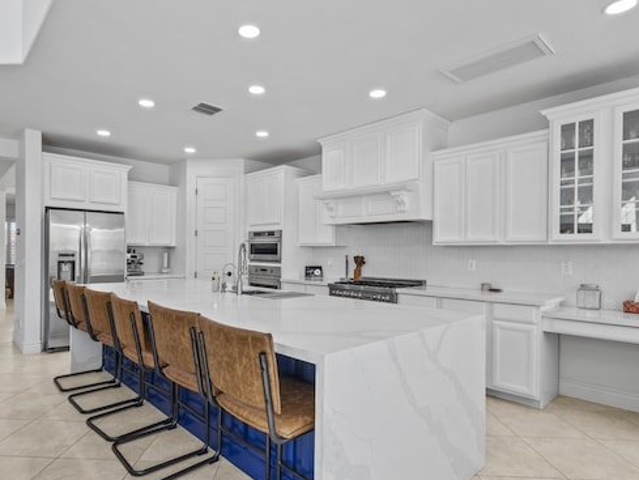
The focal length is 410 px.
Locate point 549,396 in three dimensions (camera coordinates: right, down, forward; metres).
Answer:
(1.87, 1.29, 3.54)

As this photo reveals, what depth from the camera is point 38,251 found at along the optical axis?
455cm

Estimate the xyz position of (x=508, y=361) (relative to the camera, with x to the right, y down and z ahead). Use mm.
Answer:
(1508, 982, 3455)

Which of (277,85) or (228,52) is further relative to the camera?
(277,85)

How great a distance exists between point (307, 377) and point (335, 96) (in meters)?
2.59

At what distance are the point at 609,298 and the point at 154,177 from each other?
5.77 m

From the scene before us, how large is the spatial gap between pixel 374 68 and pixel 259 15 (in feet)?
3.50

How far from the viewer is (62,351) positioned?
461cm

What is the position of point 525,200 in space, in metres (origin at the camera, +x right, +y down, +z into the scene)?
(1.72, -0.32, 3.69)

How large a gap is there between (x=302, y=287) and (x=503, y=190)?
2.50 m

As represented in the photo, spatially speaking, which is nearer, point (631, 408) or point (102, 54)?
point (102, 54)

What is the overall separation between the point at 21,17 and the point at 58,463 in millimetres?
2998

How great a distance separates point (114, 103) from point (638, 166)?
429 cm

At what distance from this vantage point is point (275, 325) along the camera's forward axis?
1.92 m

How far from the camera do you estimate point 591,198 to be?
3339 millimetres

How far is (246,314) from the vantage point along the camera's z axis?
2.22m

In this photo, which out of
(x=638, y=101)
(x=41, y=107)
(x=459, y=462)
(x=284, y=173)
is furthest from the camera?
(x=284, y=173)

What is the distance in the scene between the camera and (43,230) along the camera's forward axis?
181 inches

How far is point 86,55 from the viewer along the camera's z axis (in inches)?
112

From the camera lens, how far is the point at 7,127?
4359mm

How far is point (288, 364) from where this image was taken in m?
2.20

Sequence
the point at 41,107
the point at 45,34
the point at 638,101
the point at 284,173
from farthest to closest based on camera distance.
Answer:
the point at 284,173 → the point at 41,107 → the point at 638,101 → the point at 45,34

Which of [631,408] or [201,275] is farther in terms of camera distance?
[201,275]
